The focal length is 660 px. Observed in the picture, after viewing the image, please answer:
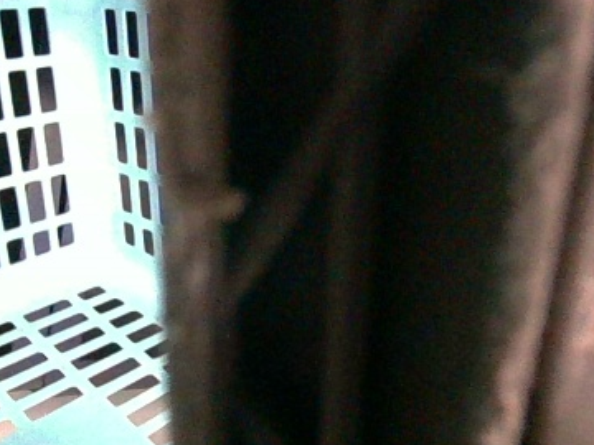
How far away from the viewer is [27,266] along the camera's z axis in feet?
1.114

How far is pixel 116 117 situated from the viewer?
1.019 ft

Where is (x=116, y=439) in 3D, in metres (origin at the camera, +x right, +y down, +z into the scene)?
(-0.071, 0.085, 0.258)

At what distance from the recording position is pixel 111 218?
0.347 meters

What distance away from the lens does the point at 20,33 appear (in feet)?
0.953

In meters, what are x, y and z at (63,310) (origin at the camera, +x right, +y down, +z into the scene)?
(-0.118, 0.045, 0.334)

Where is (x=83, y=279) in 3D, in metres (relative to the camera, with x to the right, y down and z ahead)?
(-0.115, 0.031, 0.356)

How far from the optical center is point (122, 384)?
286 millimetres

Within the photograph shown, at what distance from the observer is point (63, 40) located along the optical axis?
30.1 cm

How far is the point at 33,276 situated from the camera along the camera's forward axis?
0.341m

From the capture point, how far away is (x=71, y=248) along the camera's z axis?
35.5cm

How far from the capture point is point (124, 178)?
13.15 inches
